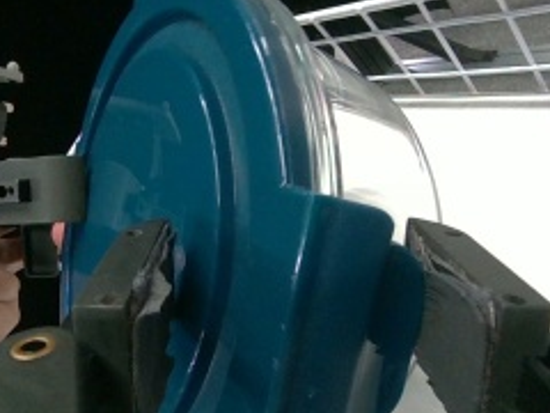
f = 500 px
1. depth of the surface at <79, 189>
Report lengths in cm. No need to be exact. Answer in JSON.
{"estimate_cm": 18}
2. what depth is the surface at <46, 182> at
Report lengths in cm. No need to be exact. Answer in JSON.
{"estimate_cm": 17}
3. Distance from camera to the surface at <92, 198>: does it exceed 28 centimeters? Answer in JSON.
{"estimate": false}
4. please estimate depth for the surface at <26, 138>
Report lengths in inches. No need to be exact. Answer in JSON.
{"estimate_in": 42}
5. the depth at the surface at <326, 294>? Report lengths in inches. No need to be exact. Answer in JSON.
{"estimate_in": 3}
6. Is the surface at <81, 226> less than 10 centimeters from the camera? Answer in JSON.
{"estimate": false}
